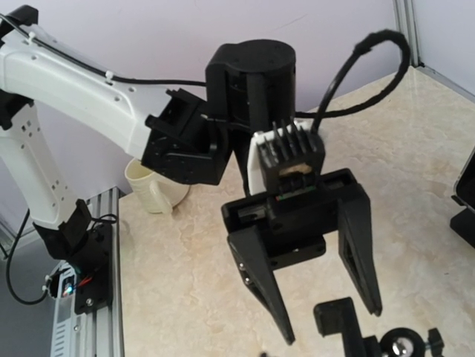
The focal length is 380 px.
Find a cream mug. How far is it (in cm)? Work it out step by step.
Location: (152, 190)
Endpoints: (125, 177), (178, 204)
Size in the image = √((178 - 125)² + (204 - 177)²) = 59 px
True size ≈ 10.8 cm
Depth = focal length · true size / size in the image = 380 · 10.8 / 59 = 69.6 cm
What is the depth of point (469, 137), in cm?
56.6
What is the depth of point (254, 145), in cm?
20.7
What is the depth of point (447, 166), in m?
0.54
